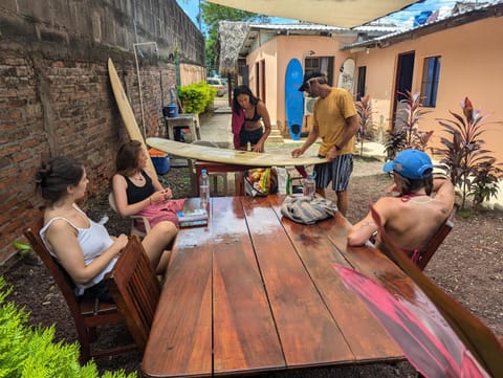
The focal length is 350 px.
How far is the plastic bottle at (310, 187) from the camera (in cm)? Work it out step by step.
Edge pixels: (310, 175), (310, 196)
Physical size: about 16.8 cm
Size in pixels = 196 - 175 = 21 px
Distance from the camera = focal length * physical size / size in pixels = 350 * 16.8 / 21 = 280.0 cm
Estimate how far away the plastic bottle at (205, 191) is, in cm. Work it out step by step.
Edge pixels: (203, 169), (205, 208)
Physical size: about 31.1 cm
Size in pixels = sqrt((205 - 203)^2 + (208 - 169)^2) = 39 px
Distance from the camera = focal length * physical size / size in pixels = 350 * 31.1 / 39 = 279.1 cm
